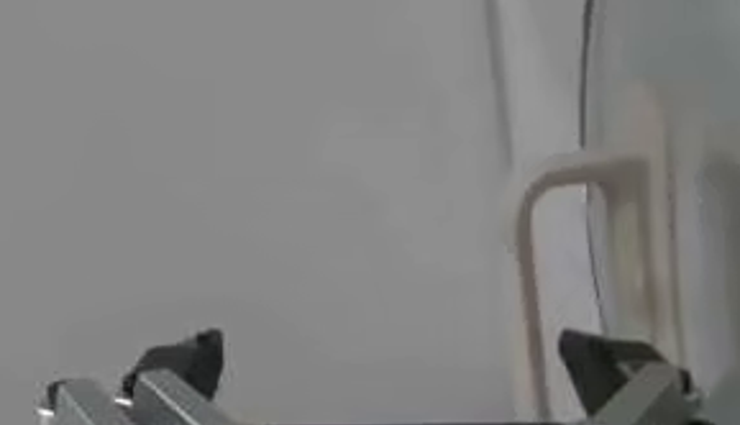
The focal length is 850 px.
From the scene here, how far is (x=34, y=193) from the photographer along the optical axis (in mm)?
561

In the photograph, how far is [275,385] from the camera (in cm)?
60.0

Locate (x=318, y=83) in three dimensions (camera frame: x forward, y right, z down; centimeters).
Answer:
(56.2, -3.5, -8.7)

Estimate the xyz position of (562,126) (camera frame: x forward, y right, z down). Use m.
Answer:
(0.431, 0.097, -0.044)

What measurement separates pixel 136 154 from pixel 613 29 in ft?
1.133

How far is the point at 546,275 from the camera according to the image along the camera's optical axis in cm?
49.5

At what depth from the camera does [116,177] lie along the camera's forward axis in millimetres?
563

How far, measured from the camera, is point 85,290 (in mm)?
577

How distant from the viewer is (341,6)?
55.3 cm

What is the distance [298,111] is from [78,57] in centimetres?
15.0

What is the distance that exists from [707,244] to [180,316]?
39.8 centimetres

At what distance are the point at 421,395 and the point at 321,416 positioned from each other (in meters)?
0.072

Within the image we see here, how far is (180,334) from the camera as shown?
0.588m

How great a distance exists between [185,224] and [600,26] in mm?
331

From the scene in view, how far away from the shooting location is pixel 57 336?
0.581 metres

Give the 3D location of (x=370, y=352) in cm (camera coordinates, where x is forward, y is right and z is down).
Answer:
(60.1, -0.1, 9.7)

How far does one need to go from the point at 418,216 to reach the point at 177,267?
169 mm

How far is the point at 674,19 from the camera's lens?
0.270 metres
